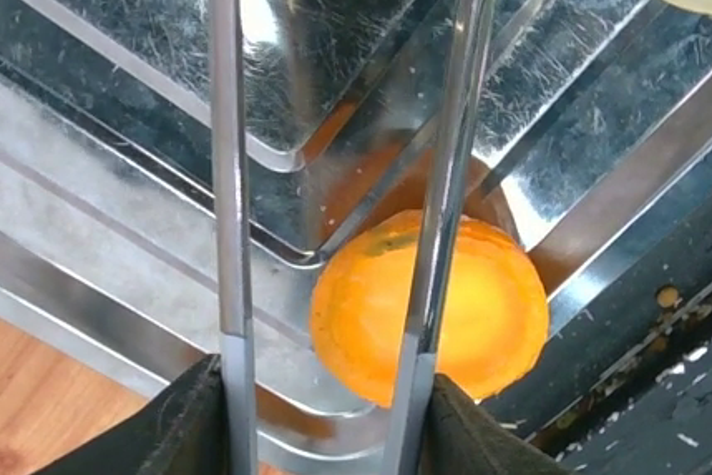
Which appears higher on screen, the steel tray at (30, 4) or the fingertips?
The steel tray at (30, 4).
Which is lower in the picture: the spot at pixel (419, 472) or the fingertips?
The spot at pixel (419, 472).
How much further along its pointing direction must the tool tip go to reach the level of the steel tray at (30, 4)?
8.5 cm.
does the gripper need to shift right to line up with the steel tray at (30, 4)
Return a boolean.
False
